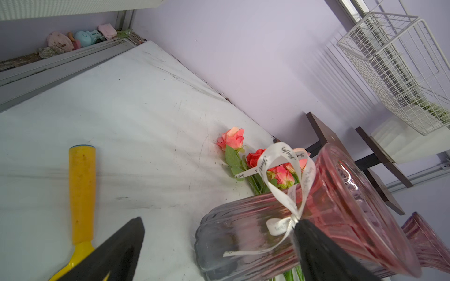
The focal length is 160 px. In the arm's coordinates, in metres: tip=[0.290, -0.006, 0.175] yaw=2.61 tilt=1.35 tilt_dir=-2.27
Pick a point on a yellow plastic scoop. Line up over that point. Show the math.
Yellow plastic scoop: at (82, 153)
Spot straight below the gripper: (138, 273)
Offset right in the image ~ -0.110 m
Offset up in the image ~ 0.091 m
Image right, in the arm's axes = (cos(yaw), sin(yaw)) = (cos(2.61), sin(2.61)) = (-0.862, 0.507)
Image up, in the arm's axes = (-sin(yaw), cos(yaw)) = (-0.507, -0.862)
Move = offset right * image right + offset up * image up = -0.110 * (-0.862, 0.507) + 0.091 * (-0.507, -0.862) = (0.049, -0.134) m
New position = tip + move = (0.290, -0.006) + (0.049, -0.134) = (0.339, -0.140) m
Length of the move = sqrt(0.049**2 + (-0.134)**2) = 0.143 m
Lined up before the move (within 0.02 m)? 0.143 >= 0.02, so no
